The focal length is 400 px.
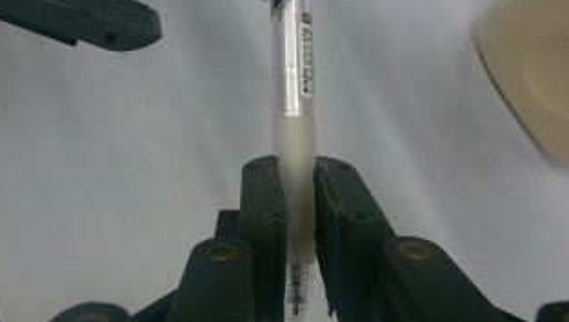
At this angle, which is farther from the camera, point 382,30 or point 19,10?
point 382,30

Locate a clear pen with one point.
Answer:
(295,59)

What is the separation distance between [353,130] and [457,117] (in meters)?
0.05

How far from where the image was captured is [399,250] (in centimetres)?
7.0

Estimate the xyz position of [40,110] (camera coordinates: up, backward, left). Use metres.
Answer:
(0.025, -0.186, 0.119)

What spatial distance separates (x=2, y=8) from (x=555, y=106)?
177 millimetres

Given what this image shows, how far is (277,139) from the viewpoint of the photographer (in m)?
0.09

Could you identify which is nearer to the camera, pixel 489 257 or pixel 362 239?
pixel 362 239

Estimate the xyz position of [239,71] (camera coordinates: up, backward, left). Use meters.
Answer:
(0.042, -0.187, 0.022)

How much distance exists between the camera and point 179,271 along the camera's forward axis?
0.18 meters

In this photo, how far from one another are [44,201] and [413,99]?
179mm

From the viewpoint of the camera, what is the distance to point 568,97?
0.14 m

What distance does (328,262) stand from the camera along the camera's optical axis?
83mm

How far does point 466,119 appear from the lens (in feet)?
0.60

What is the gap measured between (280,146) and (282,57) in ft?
0.07

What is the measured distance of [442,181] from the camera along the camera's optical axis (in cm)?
18.0

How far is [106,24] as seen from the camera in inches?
3.64

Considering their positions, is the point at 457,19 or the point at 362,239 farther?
the point at 457,19
